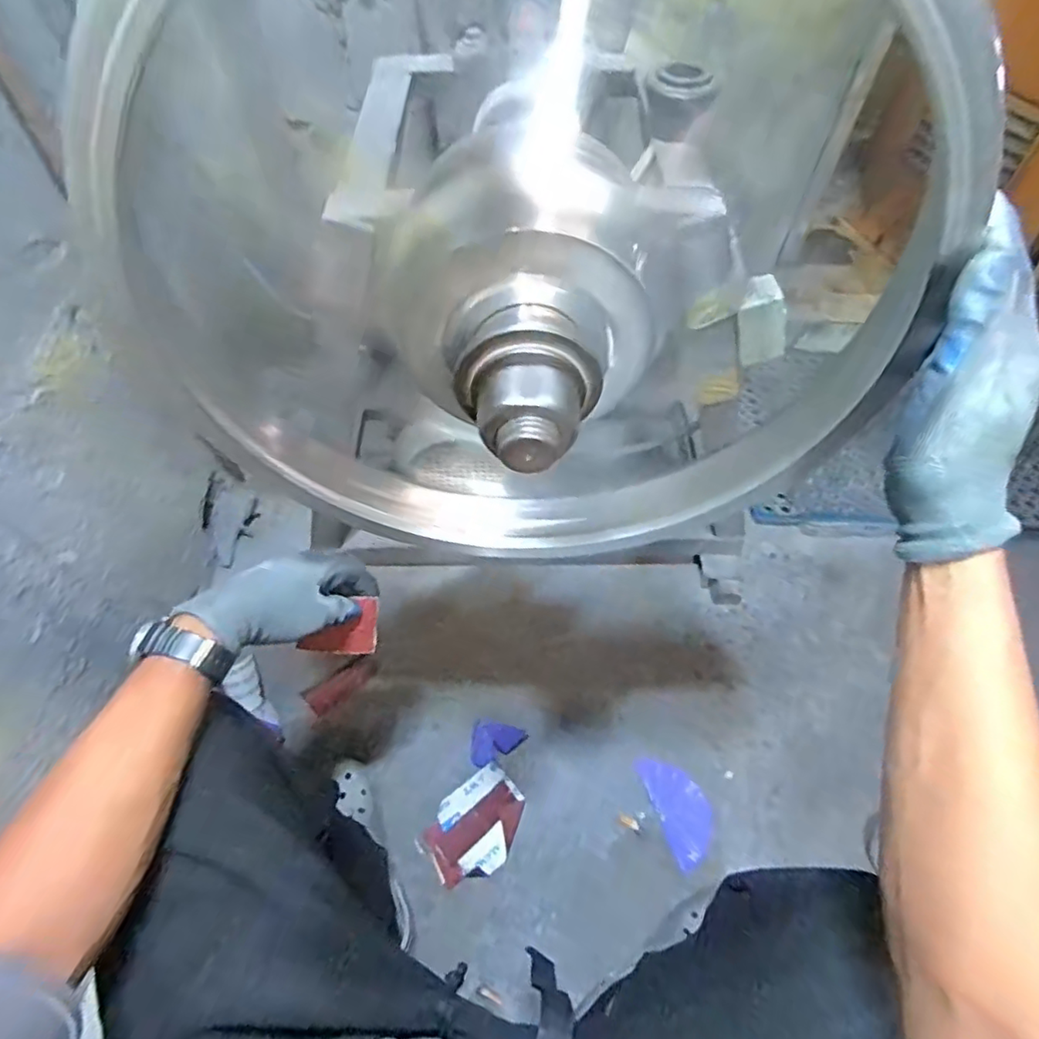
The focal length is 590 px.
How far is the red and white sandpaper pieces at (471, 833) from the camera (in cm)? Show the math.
Edges: (434, 867), (521, 793)
Physical size ≈ 15.7 cm
Apparent size = √((521 - 434)² + (867 - 793)²) = 114 px
Depth = focal length · physical size / apparent size = 590 · 15.7 / 114 = 81.3 cm
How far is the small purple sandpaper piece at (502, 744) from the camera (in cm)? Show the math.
Edges: (471, 736), (528, 736)
Physical size ≈ 8.4 cm
Apparent size = 528 - 471 = 57 px
Depth = focal length · physical size / apparent size = 590 · 8.4 / 57 = 86.9 cm
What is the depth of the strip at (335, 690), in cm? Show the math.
Edges: (308, 707), (376, 661)
Physical size ≈ 12.4 cm
Apparent size = √((376 - 308)² + (707 - 661)²) = 82 px
Depth = focal length · physical size / apparent size = 590 · 12.4 / 82 = 89.2 cm
